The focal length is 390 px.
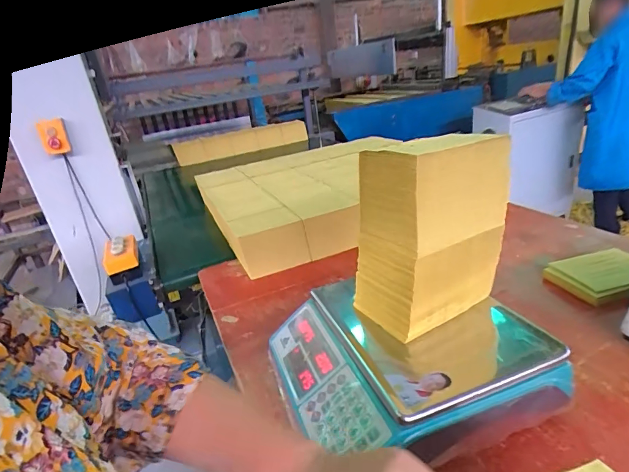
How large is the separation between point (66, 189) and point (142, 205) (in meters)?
0.266

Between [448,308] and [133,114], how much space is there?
8.545 ft

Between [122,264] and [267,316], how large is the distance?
39.0 cm

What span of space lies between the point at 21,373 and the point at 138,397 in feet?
0.415

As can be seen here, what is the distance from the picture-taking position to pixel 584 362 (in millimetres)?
565

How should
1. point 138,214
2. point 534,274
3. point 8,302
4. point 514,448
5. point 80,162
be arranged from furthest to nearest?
point 138,214
point 80,162
point 534,274
point 514,448
point 8,302

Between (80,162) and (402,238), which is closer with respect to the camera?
(402,238)

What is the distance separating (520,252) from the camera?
0.907m

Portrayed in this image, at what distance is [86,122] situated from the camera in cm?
131.4

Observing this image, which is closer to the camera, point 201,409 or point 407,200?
point 201,409

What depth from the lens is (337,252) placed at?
38.59 inches

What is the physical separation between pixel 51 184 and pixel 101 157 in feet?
0.615

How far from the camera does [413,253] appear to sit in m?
0.469

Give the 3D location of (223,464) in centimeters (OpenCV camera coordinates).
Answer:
(-7.0, 17.6, 29.9)

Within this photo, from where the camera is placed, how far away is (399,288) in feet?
1.643

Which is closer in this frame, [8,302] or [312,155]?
[8,302]

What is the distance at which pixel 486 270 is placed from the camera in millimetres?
538

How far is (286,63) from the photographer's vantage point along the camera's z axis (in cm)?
231.5

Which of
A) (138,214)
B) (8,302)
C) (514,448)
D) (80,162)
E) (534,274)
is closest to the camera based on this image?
(8,302)

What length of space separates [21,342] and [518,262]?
2.908 ft

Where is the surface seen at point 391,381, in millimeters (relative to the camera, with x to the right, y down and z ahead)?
(89, 167, 448)

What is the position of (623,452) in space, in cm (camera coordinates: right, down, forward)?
(35.0, 24.6, 44.2)

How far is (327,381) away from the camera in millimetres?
511
